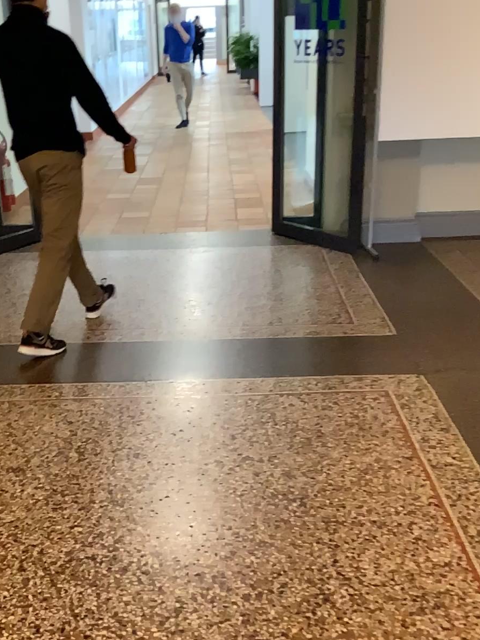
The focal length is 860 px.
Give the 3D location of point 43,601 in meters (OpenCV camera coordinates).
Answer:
(-0.55, 0.79, 2.33)

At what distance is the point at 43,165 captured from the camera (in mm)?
4061

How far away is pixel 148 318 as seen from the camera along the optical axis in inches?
184

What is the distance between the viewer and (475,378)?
3851 mm

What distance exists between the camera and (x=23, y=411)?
140 inches

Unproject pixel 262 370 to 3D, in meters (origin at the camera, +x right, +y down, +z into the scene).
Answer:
(0.10, 0.24, 3.96)

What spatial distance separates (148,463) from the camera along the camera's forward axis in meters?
3.11

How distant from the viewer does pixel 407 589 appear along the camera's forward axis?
7.82ft

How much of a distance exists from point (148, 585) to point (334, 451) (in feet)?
3.35

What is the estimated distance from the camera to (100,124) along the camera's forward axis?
409 centimetres

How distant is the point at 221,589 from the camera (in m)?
2.40

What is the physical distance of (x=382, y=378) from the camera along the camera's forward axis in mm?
3853

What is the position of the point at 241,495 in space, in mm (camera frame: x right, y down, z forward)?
(6, 598, 2884)
